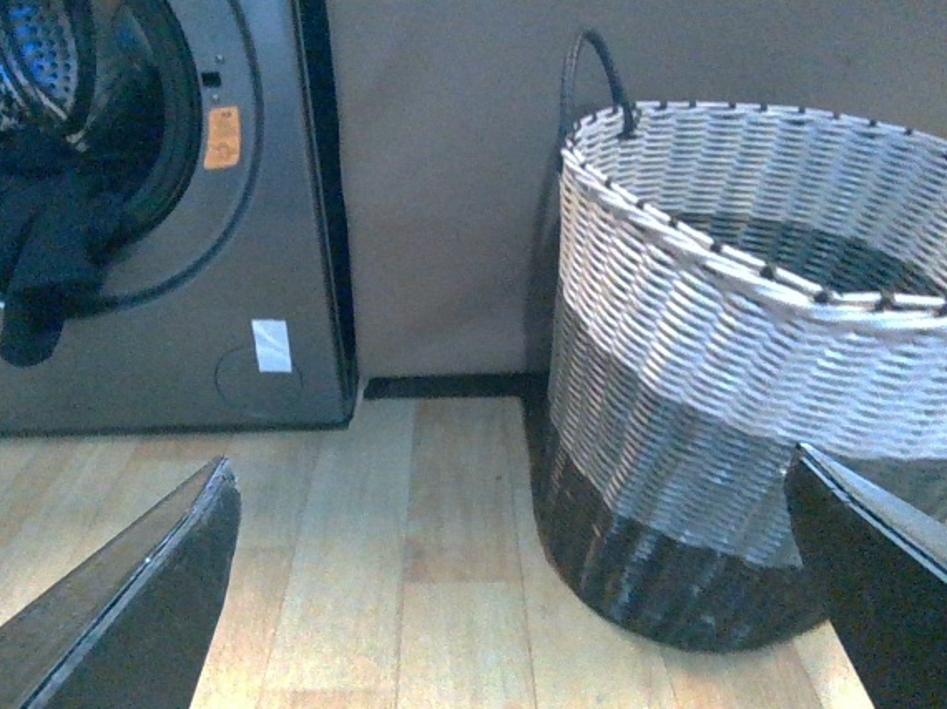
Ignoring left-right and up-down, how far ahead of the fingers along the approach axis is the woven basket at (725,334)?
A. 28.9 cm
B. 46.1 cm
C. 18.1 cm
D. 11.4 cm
A
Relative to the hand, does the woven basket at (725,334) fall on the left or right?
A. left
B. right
B
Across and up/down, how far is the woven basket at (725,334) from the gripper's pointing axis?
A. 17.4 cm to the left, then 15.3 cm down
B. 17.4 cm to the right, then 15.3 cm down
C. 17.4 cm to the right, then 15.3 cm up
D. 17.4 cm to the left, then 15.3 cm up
B
